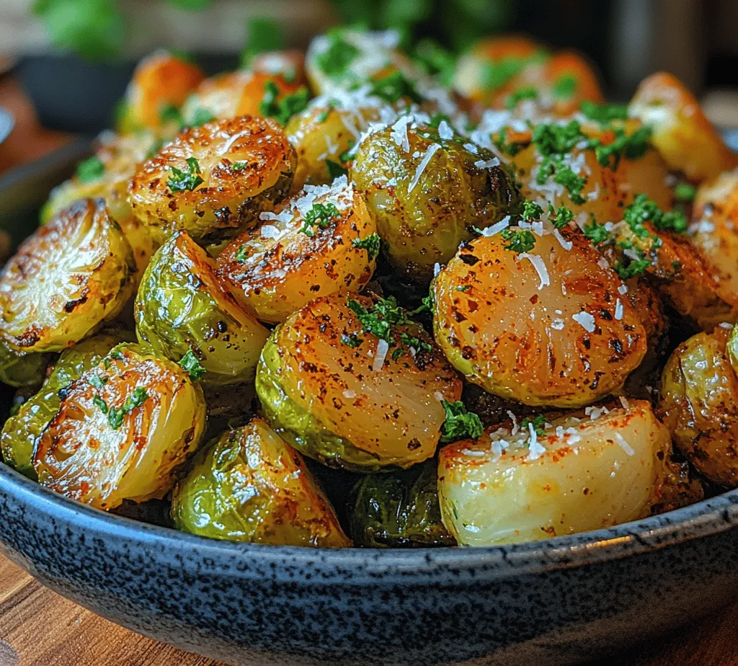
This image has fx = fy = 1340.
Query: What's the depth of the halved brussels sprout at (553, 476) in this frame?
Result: 8.1 inches
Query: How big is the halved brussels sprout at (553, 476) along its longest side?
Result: 1.4 inches
